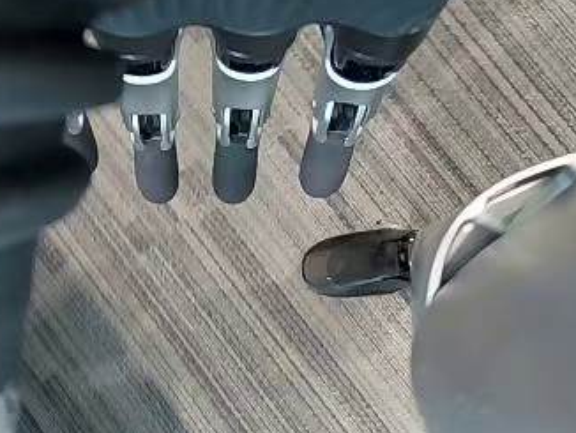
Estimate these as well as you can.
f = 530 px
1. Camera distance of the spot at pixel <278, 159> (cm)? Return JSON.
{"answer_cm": 63.1}
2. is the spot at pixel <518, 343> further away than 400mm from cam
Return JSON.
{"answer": false}
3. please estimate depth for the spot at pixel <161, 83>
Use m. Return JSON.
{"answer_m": 0.135}
